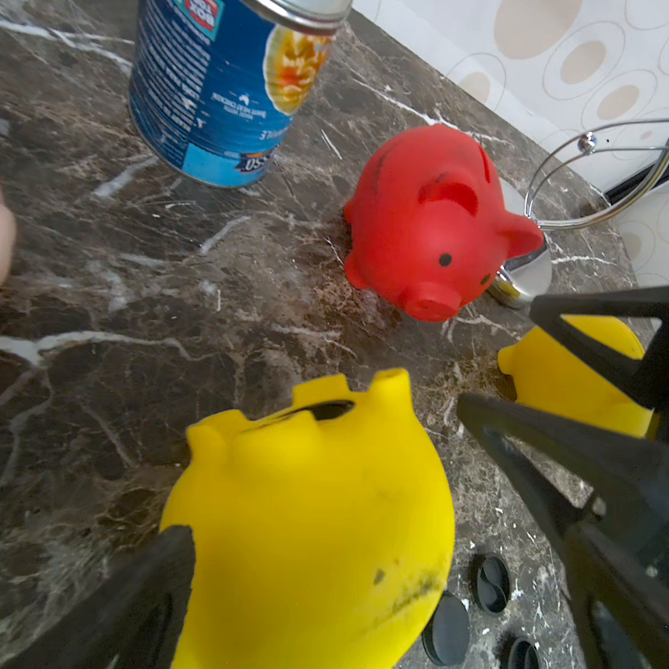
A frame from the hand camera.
Please find the distance between the yellow piggy bank @ [309, 522] and the gripper's fingertips. Answer in a sentence.
Answer:
From the fingertips, the distance to the yellow piggy bank @ [309, 522] comes to 2.9cm.
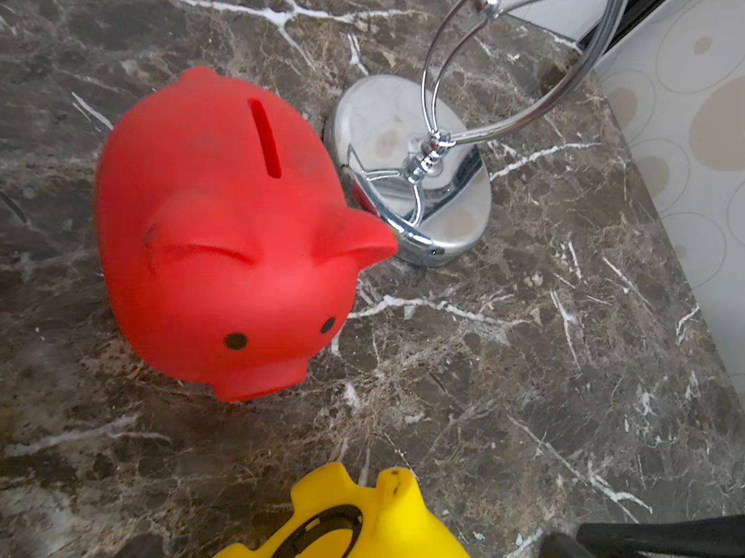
Please find the distance between the red pig @ [225, 230] and the gripper's fingertips. Answer in a sentence.
Answer:
From the fingertips, the distance to the red pig @ [225, 230] comes to 8.5cm.
